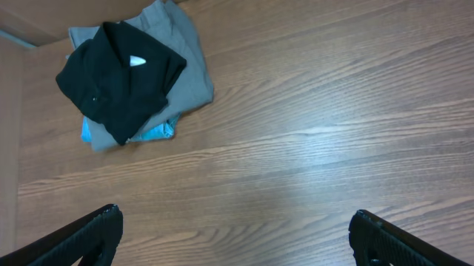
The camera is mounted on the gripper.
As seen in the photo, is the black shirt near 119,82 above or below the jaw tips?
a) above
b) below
a
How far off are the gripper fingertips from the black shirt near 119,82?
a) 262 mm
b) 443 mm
b
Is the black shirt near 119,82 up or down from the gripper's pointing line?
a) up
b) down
b
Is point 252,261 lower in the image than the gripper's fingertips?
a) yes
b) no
a
